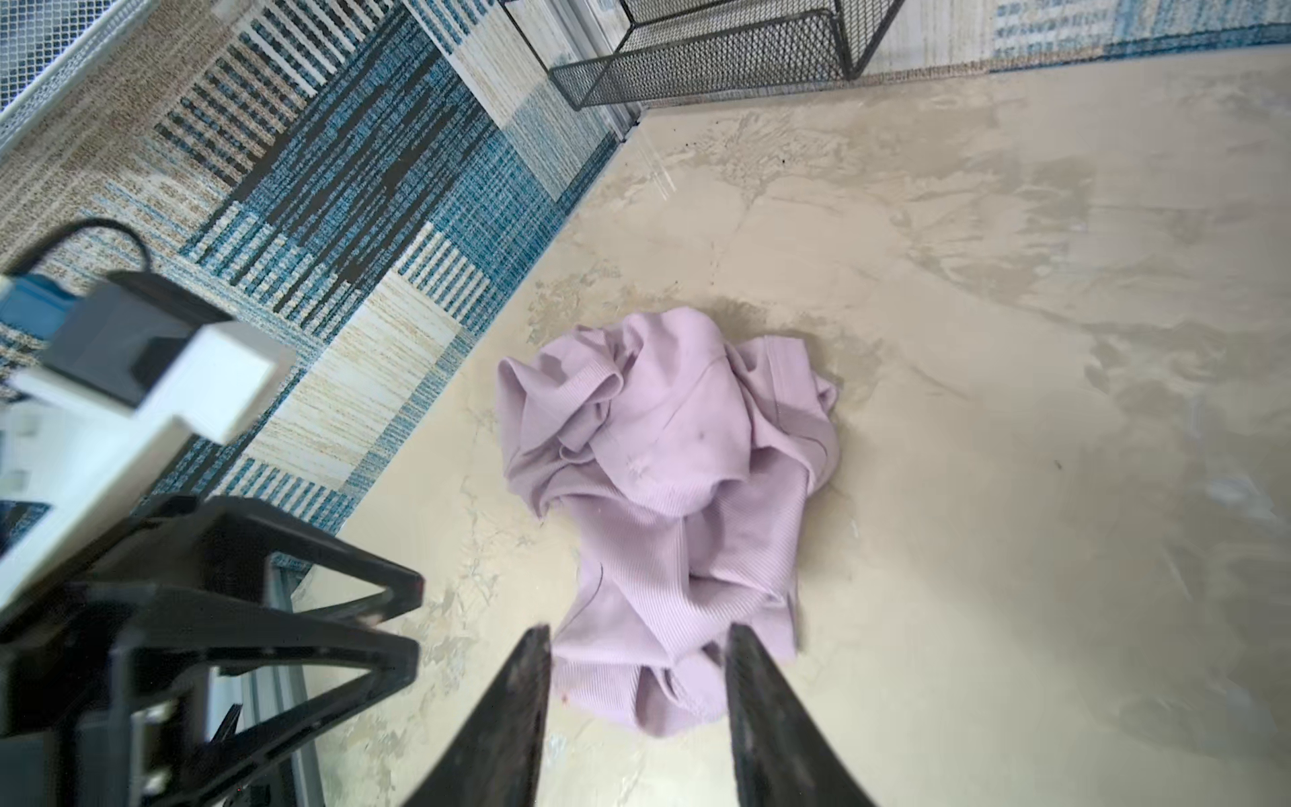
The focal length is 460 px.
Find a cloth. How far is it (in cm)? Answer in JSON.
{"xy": [670, 430], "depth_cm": 26.3}
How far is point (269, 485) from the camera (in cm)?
52.6
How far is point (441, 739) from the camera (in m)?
0.318
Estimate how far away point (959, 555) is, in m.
0.215
